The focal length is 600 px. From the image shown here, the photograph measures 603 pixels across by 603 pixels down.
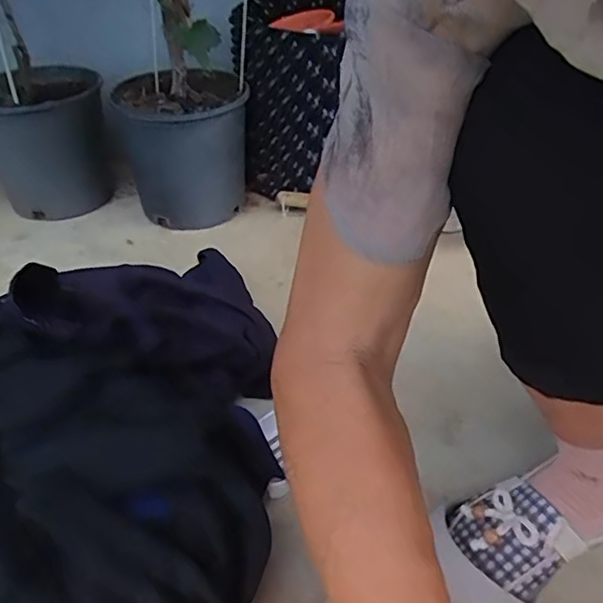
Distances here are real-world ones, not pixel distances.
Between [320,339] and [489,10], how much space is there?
172 mm

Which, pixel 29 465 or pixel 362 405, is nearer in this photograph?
pixel 362 405

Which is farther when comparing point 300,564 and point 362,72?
point 300,564

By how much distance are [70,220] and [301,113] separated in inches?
18.27

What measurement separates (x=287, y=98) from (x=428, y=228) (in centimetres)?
79.5

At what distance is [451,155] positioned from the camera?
9.97 inches

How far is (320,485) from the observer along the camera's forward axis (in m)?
0.30

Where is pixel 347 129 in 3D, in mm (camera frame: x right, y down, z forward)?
(21, -79, 277)

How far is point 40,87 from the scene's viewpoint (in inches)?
46.00

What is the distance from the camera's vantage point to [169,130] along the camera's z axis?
0.91 m

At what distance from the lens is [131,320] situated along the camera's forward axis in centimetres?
60.9

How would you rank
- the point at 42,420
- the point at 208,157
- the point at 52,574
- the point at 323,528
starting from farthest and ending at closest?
the point at 208,157, the point at 42,420, the point at 52,574, the point at 323,528

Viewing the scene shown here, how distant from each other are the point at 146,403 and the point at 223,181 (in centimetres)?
58.0

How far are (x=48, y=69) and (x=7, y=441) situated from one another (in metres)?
0.98

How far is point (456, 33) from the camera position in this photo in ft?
0.73

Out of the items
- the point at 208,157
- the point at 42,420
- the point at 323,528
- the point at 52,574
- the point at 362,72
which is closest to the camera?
the point at 362,72

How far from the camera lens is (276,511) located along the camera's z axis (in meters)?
0.57

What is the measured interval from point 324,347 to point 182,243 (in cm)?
78.3

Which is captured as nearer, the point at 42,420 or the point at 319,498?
the point at 319,498

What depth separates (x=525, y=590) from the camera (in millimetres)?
473

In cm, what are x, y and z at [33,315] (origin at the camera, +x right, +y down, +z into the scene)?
(-25.1, 1.3, 56.3)

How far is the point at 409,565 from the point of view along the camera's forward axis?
0.28m

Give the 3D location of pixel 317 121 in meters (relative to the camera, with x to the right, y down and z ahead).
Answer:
(0.028, -0.303, 1.013)
